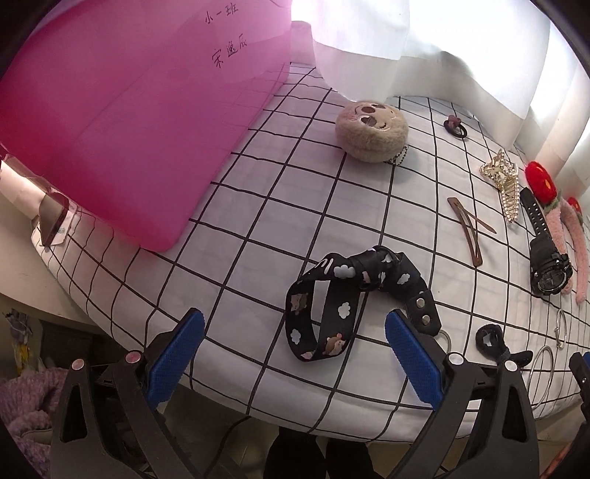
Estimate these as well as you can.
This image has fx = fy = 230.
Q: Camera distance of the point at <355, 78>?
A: ~0.21 meters
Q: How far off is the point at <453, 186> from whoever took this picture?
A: ~0.18 meters
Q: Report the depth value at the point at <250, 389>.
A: ~0.12 meters
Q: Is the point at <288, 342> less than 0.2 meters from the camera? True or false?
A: true
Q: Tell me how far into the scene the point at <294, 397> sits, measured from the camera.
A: ~0.12 meters
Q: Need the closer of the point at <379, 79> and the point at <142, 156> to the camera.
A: the point at <142, 156>
